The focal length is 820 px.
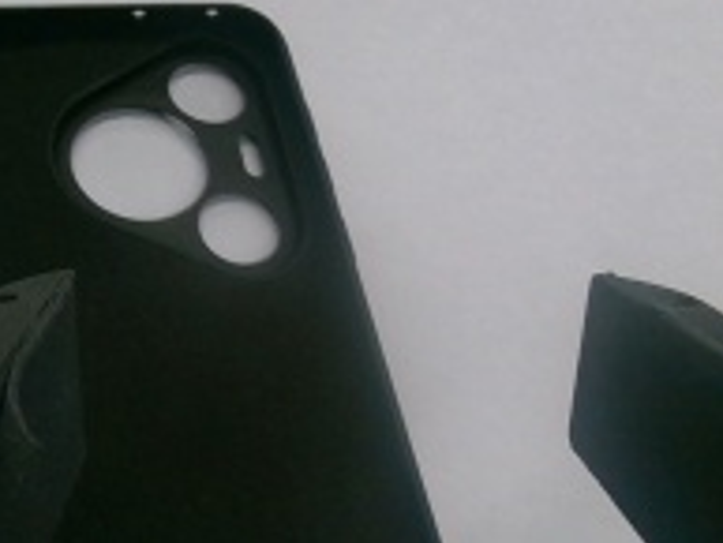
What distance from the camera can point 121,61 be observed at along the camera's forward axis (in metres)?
0.182

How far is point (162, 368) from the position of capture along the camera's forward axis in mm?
151

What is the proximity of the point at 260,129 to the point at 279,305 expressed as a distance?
0.149 ft

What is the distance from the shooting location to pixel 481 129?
8.42 inches

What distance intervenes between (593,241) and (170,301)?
0.349ft

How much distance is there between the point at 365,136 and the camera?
0.655 feet

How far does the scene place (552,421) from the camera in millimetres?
179

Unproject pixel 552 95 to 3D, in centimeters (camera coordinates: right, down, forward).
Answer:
(5.0, -4.7, 22.9)

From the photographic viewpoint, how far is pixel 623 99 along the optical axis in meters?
0.238

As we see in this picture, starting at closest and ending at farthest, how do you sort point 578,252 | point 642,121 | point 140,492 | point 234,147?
point 140,492
point 234,147
point 578,252
point 642,121

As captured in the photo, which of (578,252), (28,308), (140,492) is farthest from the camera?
(578,252)

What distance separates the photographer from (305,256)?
174mm

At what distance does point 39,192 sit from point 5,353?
0.306 ft

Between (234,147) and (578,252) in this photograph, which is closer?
(234,147)

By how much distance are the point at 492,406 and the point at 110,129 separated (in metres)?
0.102

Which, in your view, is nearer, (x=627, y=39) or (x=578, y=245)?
(x=578, y=245)

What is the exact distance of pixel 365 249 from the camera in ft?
0.603

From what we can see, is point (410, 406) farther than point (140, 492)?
Yes

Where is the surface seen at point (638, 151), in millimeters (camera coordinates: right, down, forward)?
(72, -31, 229)

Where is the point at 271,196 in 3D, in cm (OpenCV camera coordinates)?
(-2.0, -1.6, 18.0)

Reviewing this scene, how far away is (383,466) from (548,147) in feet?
0.333

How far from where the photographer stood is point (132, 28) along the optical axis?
186mm

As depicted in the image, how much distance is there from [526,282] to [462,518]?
0.195ft
